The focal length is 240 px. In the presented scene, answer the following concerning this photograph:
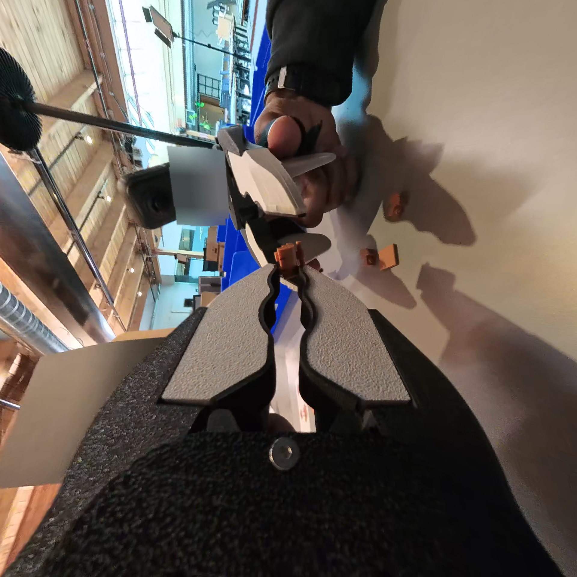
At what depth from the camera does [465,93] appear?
134mm

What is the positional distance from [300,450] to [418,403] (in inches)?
1.32

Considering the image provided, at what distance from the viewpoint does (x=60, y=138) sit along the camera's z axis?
12.231ft

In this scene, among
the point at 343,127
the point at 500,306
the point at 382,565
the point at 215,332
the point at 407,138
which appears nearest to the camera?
the point at 382,565

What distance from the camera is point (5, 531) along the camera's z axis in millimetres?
2881

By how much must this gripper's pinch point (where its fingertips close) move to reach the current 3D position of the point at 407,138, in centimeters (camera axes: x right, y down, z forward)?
(8.7, -9.7, 3.1)

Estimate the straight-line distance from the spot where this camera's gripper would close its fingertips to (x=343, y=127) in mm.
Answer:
212

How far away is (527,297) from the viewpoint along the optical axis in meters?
0.10

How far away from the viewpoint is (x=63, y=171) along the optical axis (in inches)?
154.05

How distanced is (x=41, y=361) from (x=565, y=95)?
0.98 metres

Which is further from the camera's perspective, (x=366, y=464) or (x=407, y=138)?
(x=407, y=138)

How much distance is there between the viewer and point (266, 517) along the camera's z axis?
4.1cm

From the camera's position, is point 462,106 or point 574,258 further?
point 462,106

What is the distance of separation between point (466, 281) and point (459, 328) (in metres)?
0.03

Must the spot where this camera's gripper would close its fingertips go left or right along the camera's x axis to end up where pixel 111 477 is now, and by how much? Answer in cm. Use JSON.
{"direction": "left", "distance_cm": 3.5}

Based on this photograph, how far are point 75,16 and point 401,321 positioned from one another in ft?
21.47

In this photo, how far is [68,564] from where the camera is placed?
3.6cm

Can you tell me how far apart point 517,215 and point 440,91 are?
0.10m

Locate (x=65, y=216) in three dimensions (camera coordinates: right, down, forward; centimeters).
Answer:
(-332.3, -106.7, 360.5)

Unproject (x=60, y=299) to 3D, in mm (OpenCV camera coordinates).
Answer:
(-2801, 131, 2970)

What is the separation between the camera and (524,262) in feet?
0.34

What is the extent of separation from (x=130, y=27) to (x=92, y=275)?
4525 mm

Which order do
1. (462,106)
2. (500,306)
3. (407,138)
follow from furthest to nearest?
1. (407,138)
2. (462,106)
3. (500,306)

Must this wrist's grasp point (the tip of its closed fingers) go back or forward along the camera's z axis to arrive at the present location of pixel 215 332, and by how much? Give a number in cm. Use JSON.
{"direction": "back", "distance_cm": 6.0}

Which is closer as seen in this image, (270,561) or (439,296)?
(270,561)

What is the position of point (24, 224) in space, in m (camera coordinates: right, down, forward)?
(-2.292, -0.559, 2.099)

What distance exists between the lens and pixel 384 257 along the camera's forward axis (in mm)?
184
